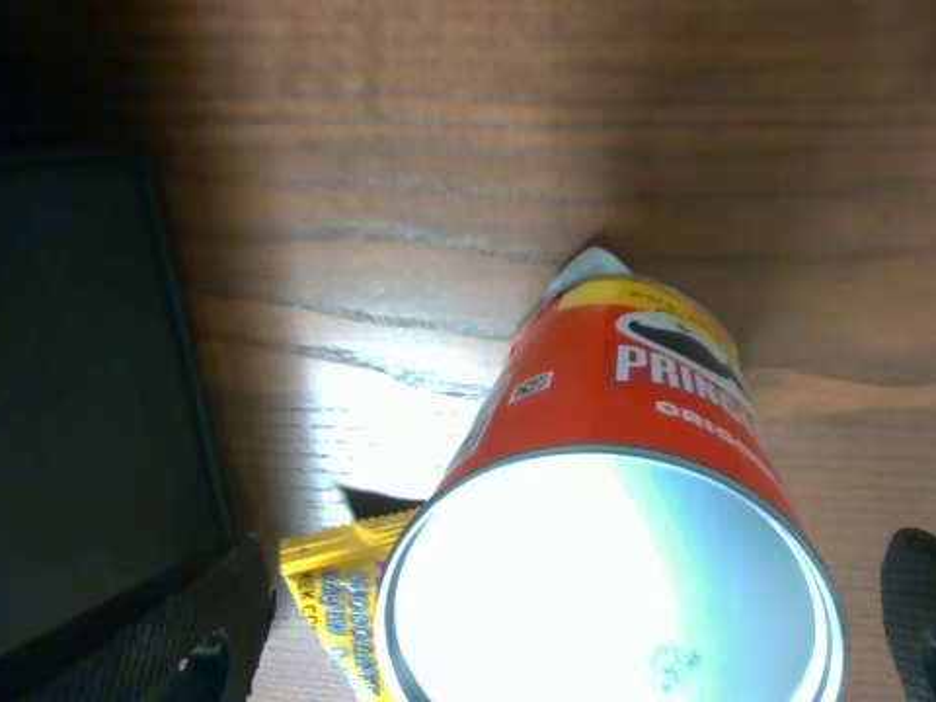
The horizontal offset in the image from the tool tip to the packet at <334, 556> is 0.07m left.
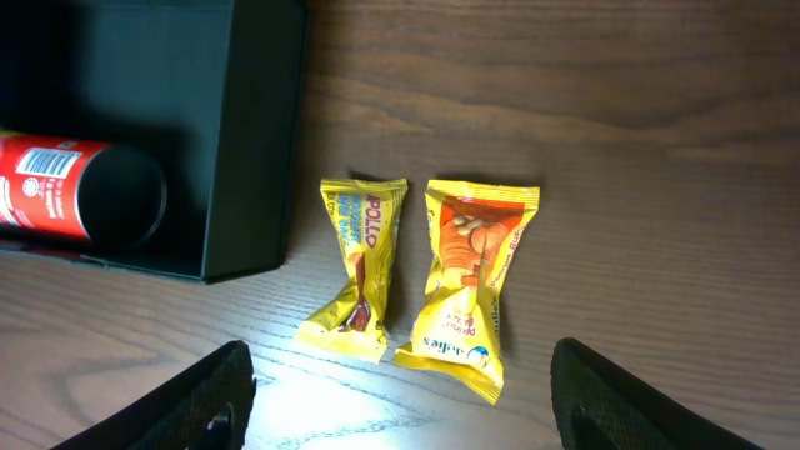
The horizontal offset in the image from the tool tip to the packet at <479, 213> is 0.05m right.
